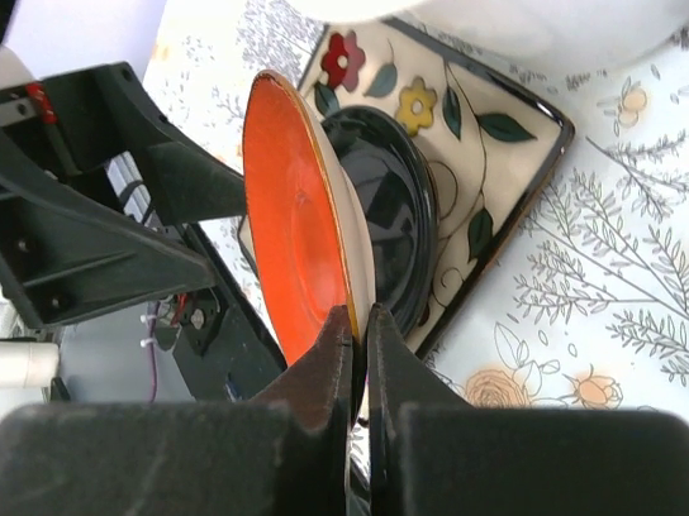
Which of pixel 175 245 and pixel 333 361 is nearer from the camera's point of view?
pixel 333 361

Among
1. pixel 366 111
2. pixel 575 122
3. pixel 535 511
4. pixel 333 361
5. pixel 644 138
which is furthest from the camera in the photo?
pixel 366 111

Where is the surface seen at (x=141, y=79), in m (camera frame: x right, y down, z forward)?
(-0.282, -0.248, 0.696)

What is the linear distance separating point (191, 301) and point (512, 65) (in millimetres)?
381

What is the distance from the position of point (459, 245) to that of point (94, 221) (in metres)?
0.175

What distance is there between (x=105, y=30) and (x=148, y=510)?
2.452 ft

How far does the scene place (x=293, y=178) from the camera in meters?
0.172

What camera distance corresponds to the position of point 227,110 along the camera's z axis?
0.492 meters

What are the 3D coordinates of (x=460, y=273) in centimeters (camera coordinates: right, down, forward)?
(6.1, 0.8, 26.0)

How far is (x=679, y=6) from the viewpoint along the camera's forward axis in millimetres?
180

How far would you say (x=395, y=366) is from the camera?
0.316 ft

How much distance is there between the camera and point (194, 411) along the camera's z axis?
0.114 feet

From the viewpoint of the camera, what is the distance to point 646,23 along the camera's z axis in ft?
0.590

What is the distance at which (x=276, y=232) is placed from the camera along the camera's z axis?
0.197 metres

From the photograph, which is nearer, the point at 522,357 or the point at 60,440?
the point at 60,440

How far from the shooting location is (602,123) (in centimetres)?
22.6

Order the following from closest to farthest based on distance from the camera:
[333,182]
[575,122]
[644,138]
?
[333,182] → [644,138] → [575,122]

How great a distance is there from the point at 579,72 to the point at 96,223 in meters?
0.226

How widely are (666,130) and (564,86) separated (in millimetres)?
55

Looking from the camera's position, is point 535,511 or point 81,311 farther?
point 81,311

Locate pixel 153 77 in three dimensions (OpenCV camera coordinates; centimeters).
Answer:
(-24.3, -23.0, 64.0)

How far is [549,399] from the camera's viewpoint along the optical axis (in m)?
0.239

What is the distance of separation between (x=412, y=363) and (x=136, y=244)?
161mm
